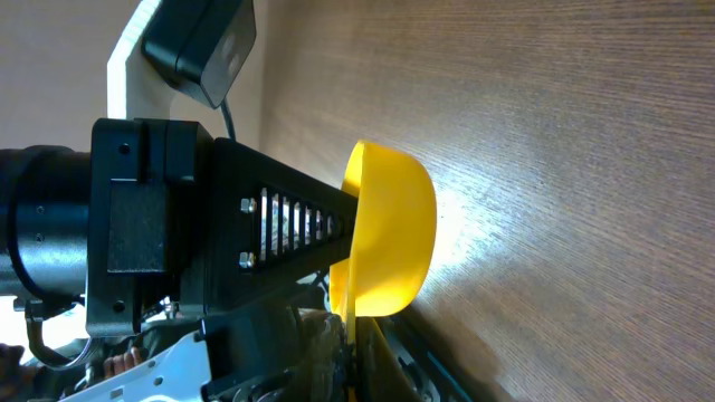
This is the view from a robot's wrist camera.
> Depth-wise, which is further back, pixel (x=493, y=363) or pixel (x=220, y=60)?
pixel (x=493, y=363)
> Depth-wise, which is further back, pixel (x=522, y=178) or pixel (x=242, y=46)?
pixel (x=522, y=178)
> Depth-wise, which is further back, pixel (x=232, y=370) or pixel (x=696, y=255)?
pixel (x=232, y=370)
> What's the length of the vector from pixel (x=220, y=60) to pixel (x=522, y=178) (metres)?
0.187
> How far off is pixel (x=158, y=369) from whoever took this picture (metres)?
0.261
